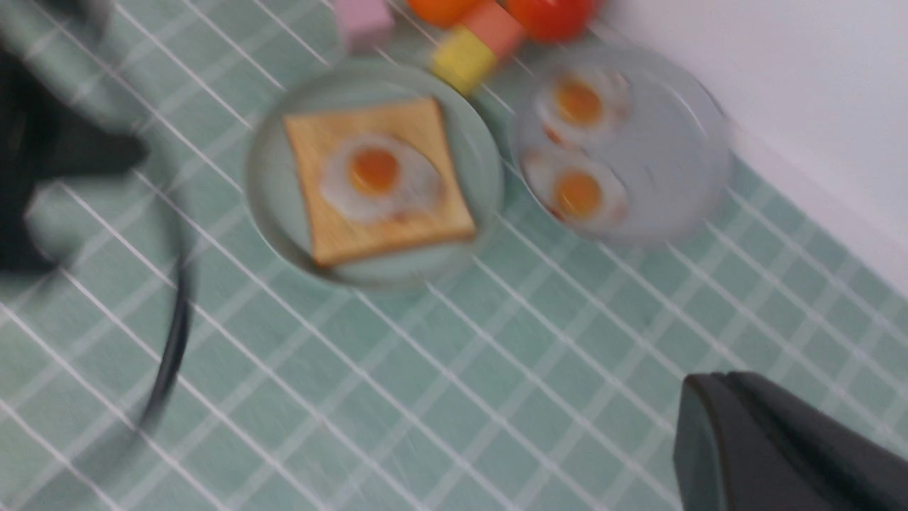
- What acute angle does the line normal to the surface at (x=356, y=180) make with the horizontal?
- about 88°
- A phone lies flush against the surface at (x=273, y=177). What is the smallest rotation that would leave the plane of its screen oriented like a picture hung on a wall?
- about 86°
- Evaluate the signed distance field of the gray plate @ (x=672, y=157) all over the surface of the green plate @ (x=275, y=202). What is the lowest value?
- about 21 millimeters
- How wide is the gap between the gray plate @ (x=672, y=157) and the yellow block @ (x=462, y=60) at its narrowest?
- about 36 millimeters
